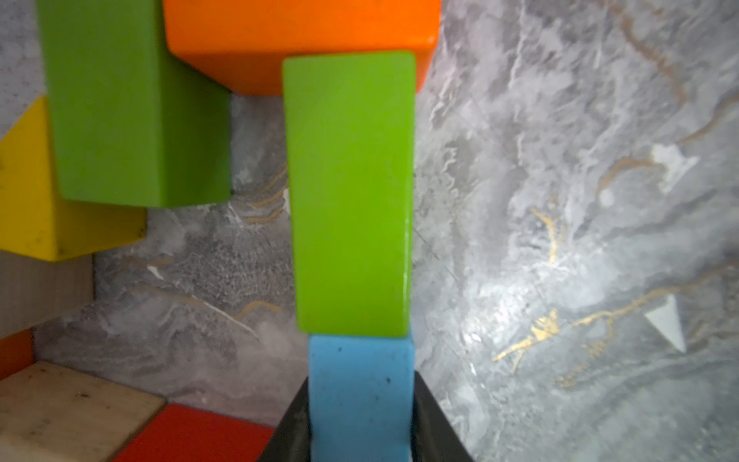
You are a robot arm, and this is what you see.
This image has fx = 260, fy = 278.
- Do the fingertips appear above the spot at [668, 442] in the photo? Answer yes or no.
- Yes.
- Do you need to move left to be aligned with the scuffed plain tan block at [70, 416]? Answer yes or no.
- yes
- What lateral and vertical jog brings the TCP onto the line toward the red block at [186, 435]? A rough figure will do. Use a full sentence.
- In the wrist camera view, aligning the jaws with the red block at [186, 435] takes a move of 7 cm to the left and 2 cm down.
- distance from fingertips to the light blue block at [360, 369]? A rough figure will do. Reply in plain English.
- Distance from the fingertips to the light blue block at [360, 369]: 3 cm.
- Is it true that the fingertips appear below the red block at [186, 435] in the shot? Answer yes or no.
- No.
